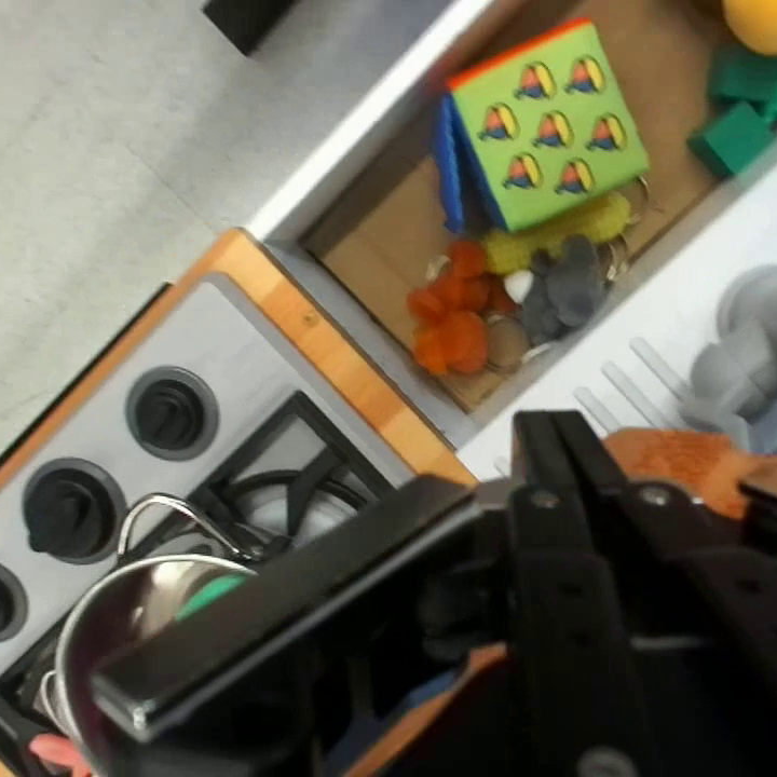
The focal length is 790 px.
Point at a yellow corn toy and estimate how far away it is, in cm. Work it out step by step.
Location: (601, 217)
Edges: (487, 258), (631, 210)
Size in pixels = √((631 - 487)² + (258 - 210)²) = 152 px
True size ≈ 8.2 cm
Depth = focal length × true size / size in pixels = 790 × 8.2 / 152 = 42.6 cm
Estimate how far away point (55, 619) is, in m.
0.432
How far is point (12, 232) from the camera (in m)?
1.011
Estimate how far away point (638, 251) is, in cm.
45.0
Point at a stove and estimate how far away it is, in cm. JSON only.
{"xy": [213, 424], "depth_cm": 38.8}
